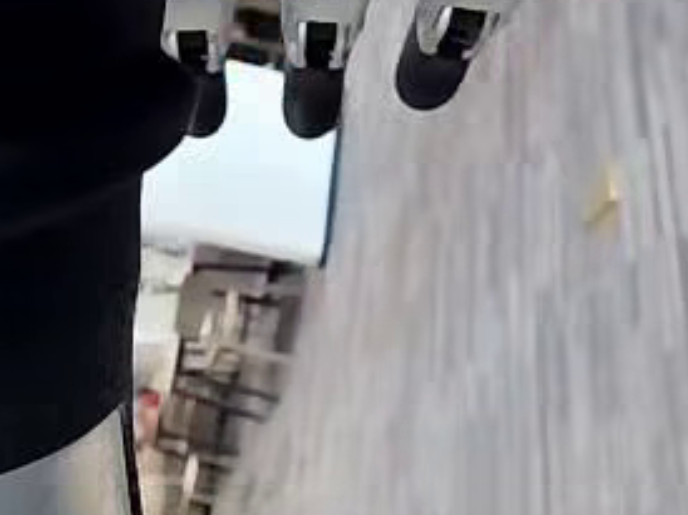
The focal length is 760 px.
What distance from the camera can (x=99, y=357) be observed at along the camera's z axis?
0.216 ft

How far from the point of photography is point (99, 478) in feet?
0.233

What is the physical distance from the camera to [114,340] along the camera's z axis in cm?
6.8

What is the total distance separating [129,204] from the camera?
0.066m

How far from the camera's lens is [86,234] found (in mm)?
60

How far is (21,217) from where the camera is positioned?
52mm

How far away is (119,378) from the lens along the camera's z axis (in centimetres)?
7.1

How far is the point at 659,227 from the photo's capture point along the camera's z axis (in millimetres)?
1388
